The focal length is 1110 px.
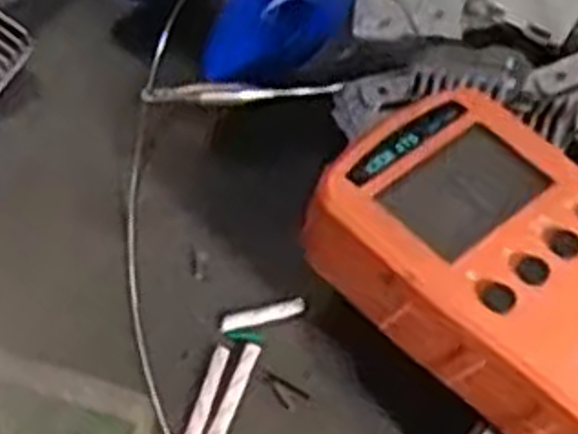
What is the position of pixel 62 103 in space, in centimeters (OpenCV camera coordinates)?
(-7.9, -4.0, 38.8)

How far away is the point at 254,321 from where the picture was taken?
35.8cm

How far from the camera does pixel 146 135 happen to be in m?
0.387

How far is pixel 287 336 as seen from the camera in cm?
35.7

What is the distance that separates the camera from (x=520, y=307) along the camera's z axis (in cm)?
30.0

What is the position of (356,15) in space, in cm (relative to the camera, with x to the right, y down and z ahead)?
(2.2, -7.0, 40.9)

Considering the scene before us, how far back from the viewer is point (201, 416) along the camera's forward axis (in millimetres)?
334

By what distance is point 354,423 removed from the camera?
342 mm

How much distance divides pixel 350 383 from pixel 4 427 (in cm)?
10.8

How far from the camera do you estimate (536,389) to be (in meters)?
0.292

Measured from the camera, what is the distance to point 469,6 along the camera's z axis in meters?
0.418

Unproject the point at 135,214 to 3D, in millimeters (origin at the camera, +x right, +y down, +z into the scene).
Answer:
(-51, -1, 372)

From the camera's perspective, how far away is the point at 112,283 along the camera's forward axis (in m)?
0.356
